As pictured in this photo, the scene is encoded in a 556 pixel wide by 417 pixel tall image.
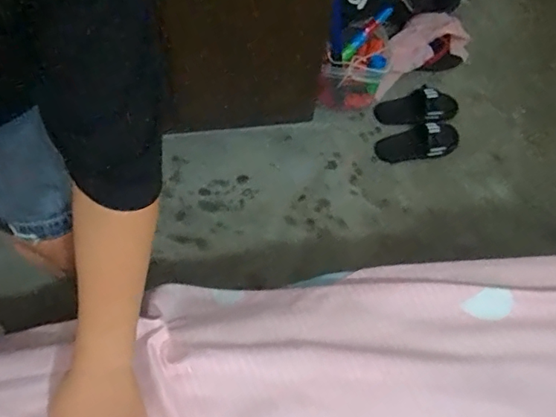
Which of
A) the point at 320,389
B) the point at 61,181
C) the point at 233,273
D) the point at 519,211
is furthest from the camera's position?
the point at 519,211

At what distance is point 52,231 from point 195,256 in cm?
57.8

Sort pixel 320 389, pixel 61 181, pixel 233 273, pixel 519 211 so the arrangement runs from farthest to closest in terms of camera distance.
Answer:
pixel 519 211
pixel 233 273
pixel 61 181
pixel 320 389

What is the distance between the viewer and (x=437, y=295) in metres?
0.619

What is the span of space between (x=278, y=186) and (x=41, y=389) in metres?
0.873

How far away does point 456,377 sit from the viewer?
22.05 inches

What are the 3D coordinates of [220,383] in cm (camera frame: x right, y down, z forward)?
(-6.3, 19.2, 54.0)

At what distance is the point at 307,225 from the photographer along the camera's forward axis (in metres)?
1.280

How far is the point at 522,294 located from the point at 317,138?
2.920ft

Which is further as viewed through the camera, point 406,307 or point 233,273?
point 233,273

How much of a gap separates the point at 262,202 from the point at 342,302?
0.707 m

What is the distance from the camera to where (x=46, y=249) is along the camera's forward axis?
668 millimetres

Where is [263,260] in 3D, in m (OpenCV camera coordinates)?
(-0.037, 0.129, 1.233)

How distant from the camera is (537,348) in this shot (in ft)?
1.902

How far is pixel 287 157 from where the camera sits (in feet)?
4.504

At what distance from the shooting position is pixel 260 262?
122.8cm

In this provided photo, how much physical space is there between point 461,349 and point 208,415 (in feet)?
0.974

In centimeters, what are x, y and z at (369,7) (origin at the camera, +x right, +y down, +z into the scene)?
(24.4, -53.4, 131.5)

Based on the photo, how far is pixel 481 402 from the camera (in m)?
0.551

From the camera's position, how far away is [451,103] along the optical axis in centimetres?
147.9

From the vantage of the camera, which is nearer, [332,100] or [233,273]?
[233,273]

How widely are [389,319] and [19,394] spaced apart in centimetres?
42.3

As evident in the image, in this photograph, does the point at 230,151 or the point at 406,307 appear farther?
the point at 230,151
